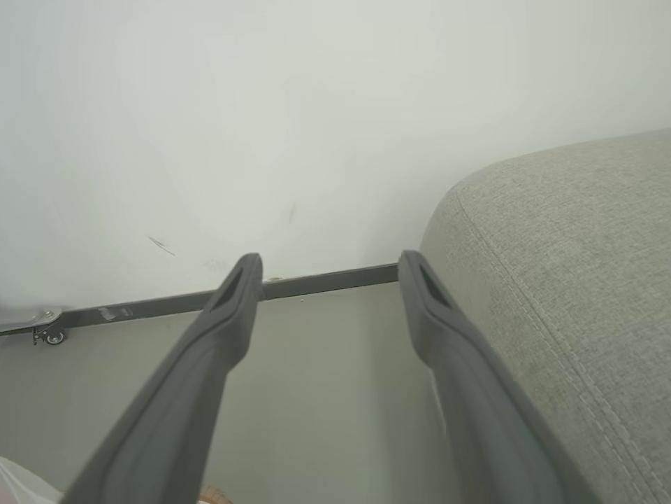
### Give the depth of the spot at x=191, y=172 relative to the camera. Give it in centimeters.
About 57.9 cm.

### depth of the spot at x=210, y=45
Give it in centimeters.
About 46.8 cm.

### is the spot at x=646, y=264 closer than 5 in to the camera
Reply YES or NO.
NO.

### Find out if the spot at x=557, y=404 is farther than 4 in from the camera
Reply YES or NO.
YES.

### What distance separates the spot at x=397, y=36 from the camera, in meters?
About 0.474 m.

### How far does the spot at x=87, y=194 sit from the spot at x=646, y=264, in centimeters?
About 73.7 cm.

